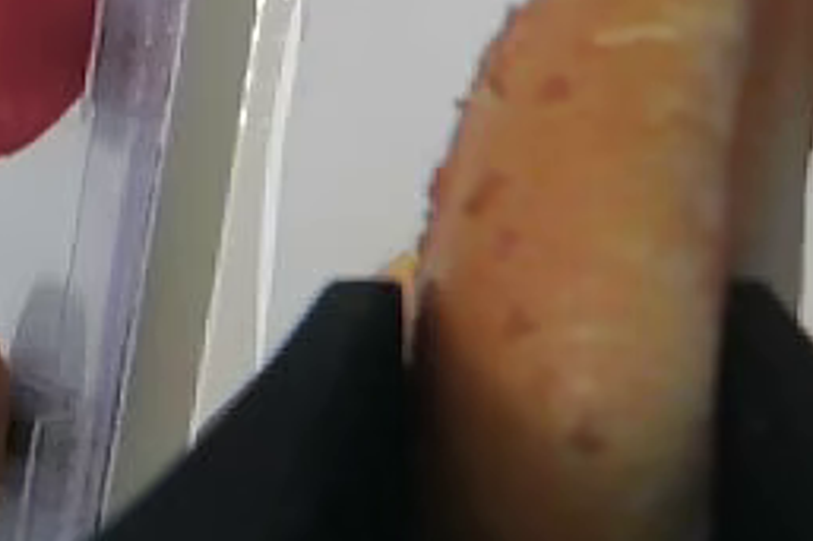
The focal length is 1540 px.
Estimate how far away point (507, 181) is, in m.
0.110
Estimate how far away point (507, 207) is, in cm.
10.8
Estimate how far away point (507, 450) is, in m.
0.101
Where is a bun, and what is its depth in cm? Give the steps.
Pixel: (637, 131)
Endpoints: (416, 360), (714, 393)
Apparent span = sqrt((714 - 416)**2 + (393 - 360)**2) = 300 px
True span ~ 2.2 cm
Distance = focal length * true span / apparent span = 1540 * 2.2 / 300 = 11.3 cm
